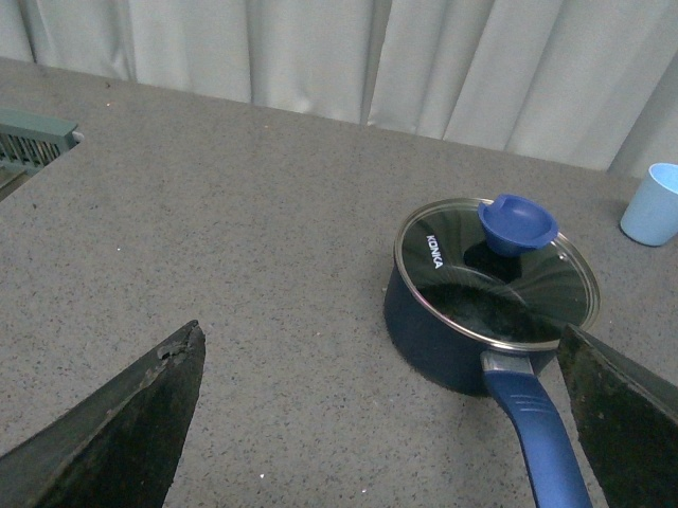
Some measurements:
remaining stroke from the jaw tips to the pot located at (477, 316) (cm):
16.4
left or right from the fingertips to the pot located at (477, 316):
right
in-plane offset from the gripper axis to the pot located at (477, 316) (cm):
9.0 to the right; 12.0 down
